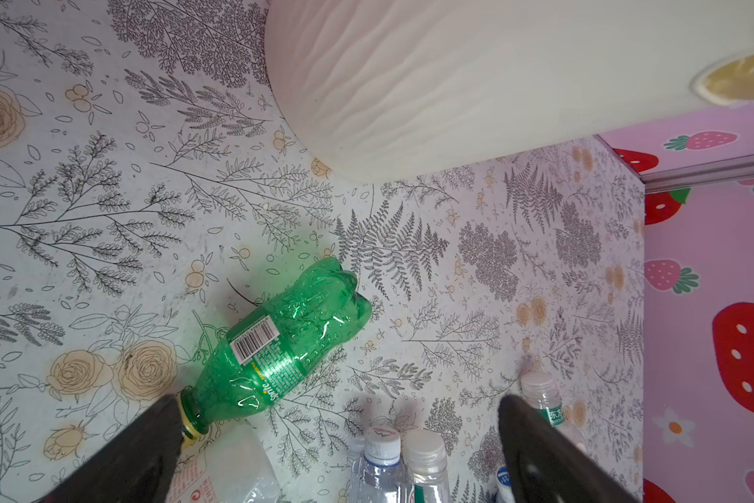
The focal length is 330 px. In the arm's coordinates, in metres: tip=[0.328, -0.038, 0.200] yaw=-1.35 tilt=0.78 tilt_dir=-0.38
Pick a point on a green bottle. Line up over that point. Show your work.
Green bottle: pixel (270, 350)
Where the gripper would land: (229, 337)
Gap right in the picture ≈ 0.023 m
Gap up in the picture ≈ -0.007 m
Picture right, in the arm's axes = (cos(yaw), sin(yaw)) = (cos(-1.35), sin(-1.35)) = (0.219, -0.976)
Picture up, in the arm's axes = (-sin(yaw), cos(yaw)) = (0.976, 0.219)
Move = gap right * picture right + gap up * picture up = 0.023 * (0.219, -0.976) + (-0.007) * (0.976, 0.219) = (-0.002, -0.024) m
New position = tip + move = (0.328, -0.038) + (-0.002, -0.024) = (0.326, -0.062) m
Length of the move = sqrt((-0.002)^2 + (-0.024)^2) = 0.024 m
Lined up before the move (within 0.02 m)? 0.024 >= 0.02, so no
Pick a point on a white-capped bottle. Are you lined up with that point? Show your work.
White-capped bottle: pixel (422, 449)
Where the gripper would land: (229, 337)
Gap right in the picture ≈ 0.182 m
Gap up in the picture ≈ -0.112 m
Picture right, in the arm's axes = (cos(yaw), sin(yaw)) = (cos(-1.35), sin(-1.35)) = (0.219, -0.976)
Picture up, in the arm's axes = (-sin(yaw), cos(yaw)) = (0.976, 0.219)
Move = gap right * picture right + gap up * picture up = 0.182 * (0.219, -0.976) + (-0.112) * (0.976, 0.219) = (-0.069, -0.202) m
New position = tip + move = (0.328, -0.038) + (-0.069, -0.202) = (0.259, -0.240) m
Length of the move = sqrt((-0.069)^2 + (-0.202)^2) = 0.213 m
Lined up (within 0.02 m)? 0.213 >= 0.02, so no
